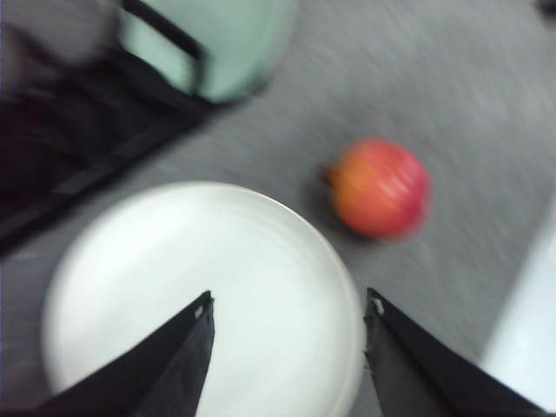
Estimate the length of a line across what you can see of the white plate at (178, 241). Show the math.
Physical span ≈ 22.7 cm
Opposite edges: (47, 299), (358, 299)
Span in the image = 358 - 47 = 311 px
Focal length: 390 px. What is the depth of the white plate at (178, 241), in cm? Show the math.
Depth = focal length × physical span / span in the image = 390 × 22.7 / 311 = 28.5 cm
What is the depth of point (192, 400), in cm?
10.3
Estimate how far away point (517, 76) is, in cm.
52.6
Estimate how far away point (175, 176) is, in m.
0.349
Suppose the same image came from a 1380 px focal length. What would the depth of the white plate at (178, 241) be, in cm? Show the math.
Depth = focal length × physical span / span in the image = 1380 × 22.7 / 311 = 100.7 cm
